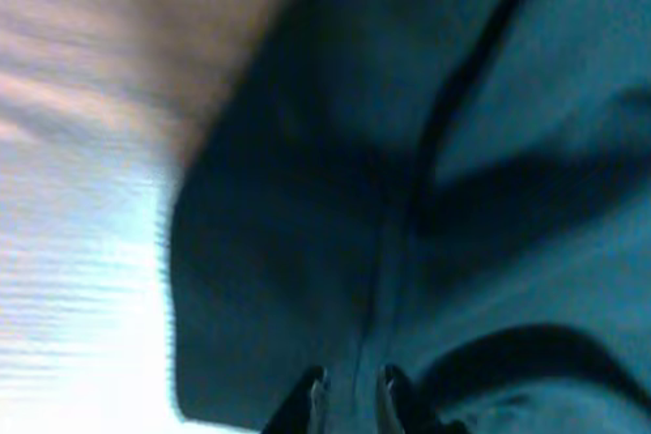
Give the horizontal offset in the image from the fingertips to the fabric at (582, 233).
Approximately 8 centimeters right.
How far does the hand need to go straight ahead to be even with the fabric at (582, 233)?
About 7 centimeters, forward only.
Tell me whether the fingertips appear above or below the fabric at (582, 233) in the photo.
In the photo, the fingertips are below the fabric at (582, 233).
